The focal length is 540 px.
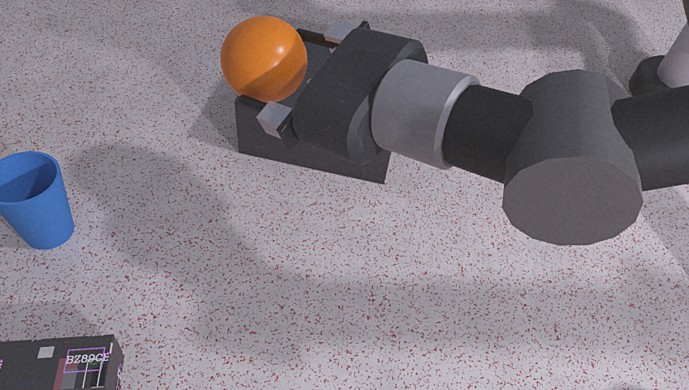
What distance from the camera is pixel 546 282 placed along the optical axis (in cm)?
57.7

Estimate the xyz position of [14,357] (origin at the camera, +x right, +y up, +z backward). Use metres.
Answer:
(-0.263, -0.130, -0.433)

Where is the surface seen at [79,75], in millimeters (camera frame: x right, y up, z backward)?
(-356, 161, -730)

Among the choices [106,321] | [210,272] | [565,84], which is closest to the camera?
[565,84]

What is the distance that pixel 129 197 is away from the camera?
602 mm

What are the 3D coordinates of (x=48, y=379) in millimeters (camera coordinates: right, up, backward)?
(-231, -144, -425)

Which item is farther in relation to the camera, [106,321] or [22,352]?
[106,321]

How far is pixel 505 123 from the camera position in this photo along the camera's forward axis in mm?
319

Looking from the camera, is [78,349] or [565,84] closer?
[565,84]

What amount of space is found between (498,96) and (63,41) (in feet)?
2.24

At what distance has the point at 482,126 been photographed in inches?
12.85

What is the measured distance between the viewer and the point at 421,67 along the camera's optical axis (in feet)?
1.18

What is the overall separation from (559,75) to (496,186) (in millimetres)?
347

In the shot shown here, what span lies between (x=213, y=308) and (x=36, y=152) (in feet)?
0.74

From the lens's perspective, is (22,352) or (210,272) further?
(210,272)

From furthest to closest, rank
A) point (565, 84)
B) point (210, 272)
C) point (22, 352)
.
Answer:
point (210, 272)
point (22, 352)
point (565, 84)

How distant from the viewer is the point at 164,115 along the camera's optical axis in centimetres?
69.3

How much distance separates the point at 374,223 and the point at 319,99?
0.842ft

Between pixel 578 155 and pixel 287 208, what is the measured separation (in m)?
0.39

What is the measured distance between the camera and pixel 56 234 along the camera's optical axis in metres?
0.54

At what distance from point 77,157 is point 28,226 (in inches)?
5.69

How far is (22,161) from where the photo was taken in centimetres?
52.5

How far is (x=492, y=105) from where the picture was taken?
1.076ft
